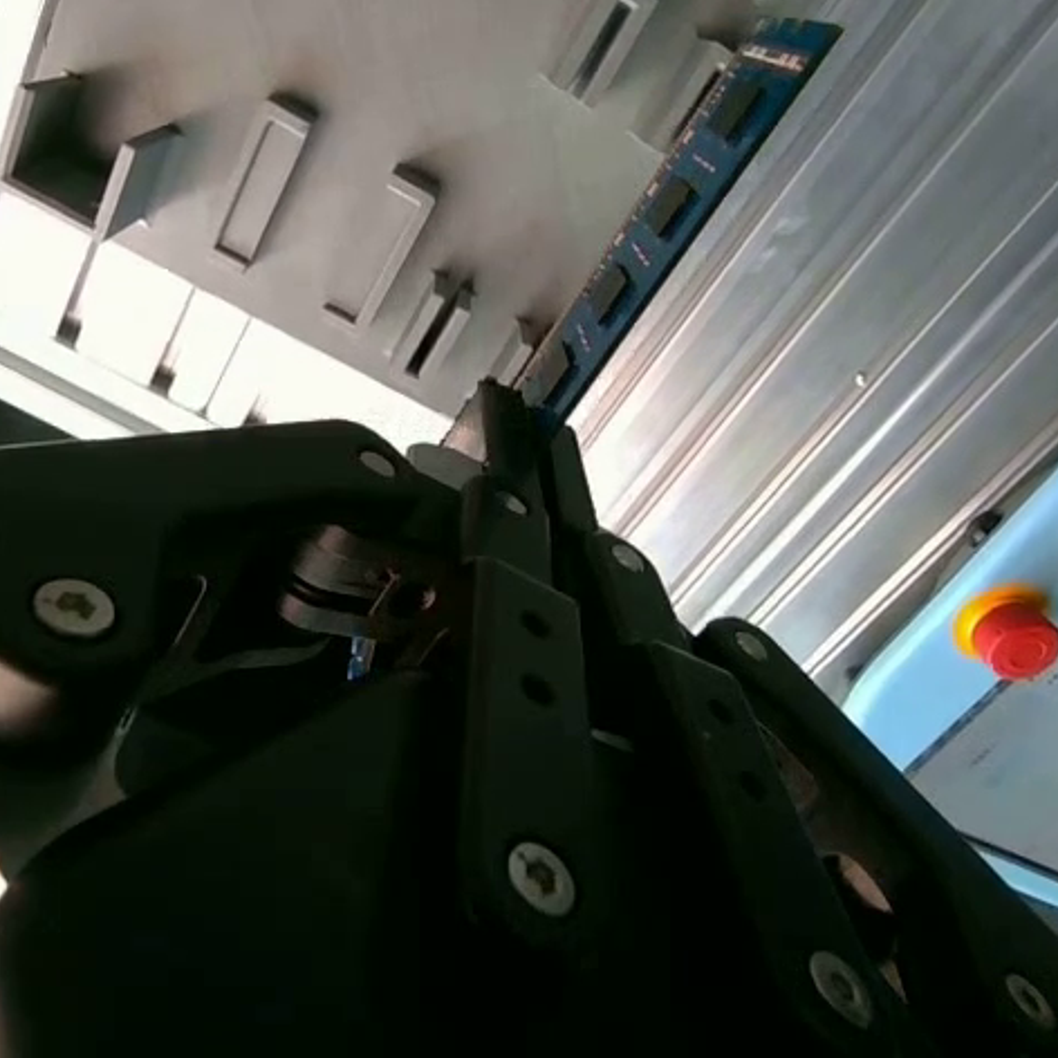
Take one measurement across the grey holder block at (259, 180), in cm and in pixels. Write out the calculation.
True size ~ 5.9 cm
Edges: (226, 261), (293, 99)
Size in the image = sqrt((293 - 226)**2 + (261 - 99)**2) = 175 px
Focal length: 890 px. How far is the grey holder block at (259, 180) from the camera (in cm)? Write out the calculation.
Distance from the camera = focal length * true size / size in the image = 890 * 5.9 / 175 = 30.0 cm
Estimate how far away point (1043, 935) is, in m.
0.093
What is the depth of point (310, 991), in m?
0.058
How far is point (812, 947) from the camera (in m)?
0.071
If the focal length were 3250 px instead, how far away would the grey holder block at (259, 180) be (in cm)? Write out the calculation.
Distance from the camera = focal length * true size / size in the image = 3250 * 5.9 / 175 = 109.6 cm
